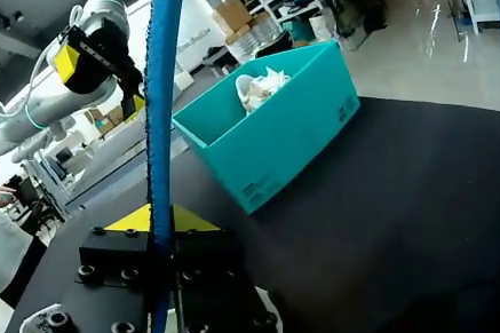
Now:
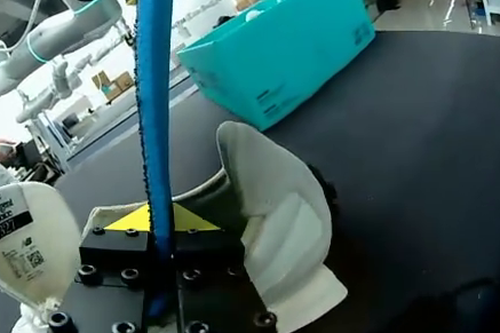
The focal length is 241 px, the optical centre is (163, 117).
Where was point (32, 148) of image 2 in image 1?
[28, 185]
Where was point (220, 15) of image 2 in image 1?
[209, 46]
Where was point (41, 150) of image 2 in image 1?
[37, 189]
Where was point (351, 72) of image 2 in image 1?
[334, 152]
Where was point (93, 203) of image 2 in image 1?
hidden
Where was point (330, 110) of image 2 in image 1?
[309, 197]
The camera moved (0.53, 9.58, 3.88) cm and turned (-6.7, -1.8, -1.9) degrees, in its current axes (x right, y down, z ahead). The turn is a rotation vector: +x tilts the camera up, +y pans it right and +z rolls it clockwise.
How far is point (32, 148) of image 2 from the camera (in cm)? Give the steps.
Match in image 1: (28, 185)
Lens distortion: too large to triangulate
Estimated depth ≈ 212.1 cm
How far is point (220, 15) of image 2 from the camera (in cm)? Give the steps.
Match in image 1: (209, 46)
Lens distortion: too large to triangulate
Estimated depth ≈ 429.1 cm
